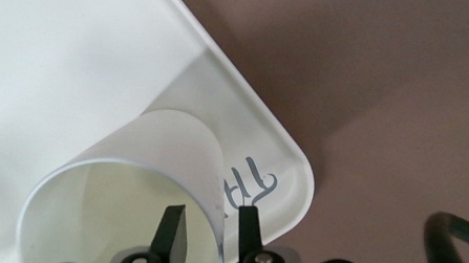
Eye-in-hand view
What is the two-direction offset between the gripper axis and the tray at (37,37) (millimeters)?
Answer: left 93, then up 76
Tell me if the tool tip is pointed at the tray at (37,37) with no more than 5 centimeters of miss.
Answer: No.
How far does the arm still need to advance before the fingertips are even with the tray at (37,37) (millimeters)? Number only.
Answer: 57
